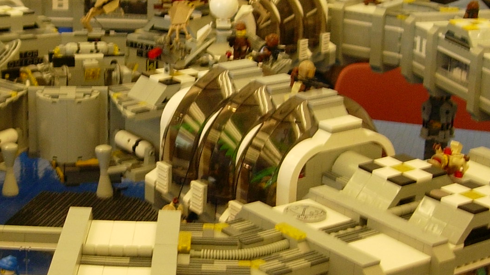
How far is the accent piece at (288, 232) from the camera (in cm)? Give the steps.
Edges: (276, 224), (305, 239)
Actual span ~ 2.3 cm
Span in the image = sqrt((305 - 276)**2 + (239 - 224)**2) = 33 px
Focal length ~ 1150 px
Depth = focal length * actual span / span in the image = 1150 * 2.3 / 33 = 80.2 cm
